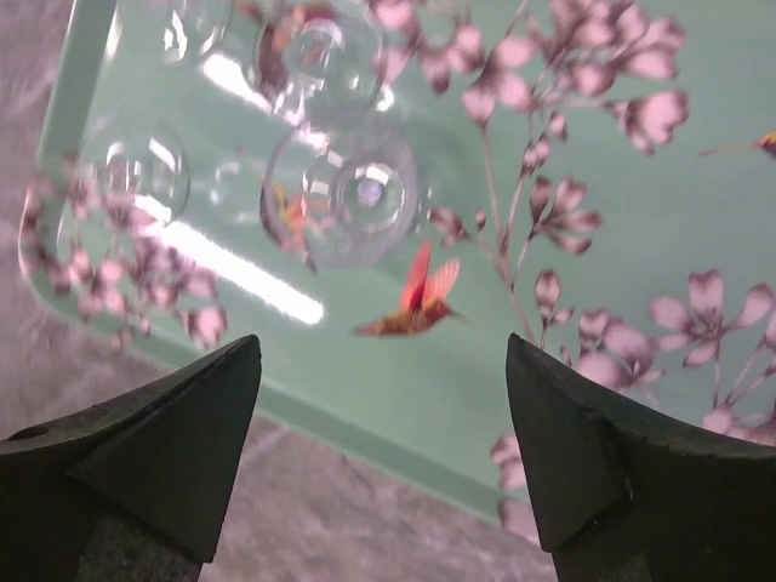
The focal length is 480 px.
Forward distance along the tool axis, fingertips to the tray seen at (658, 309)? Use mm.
70mm
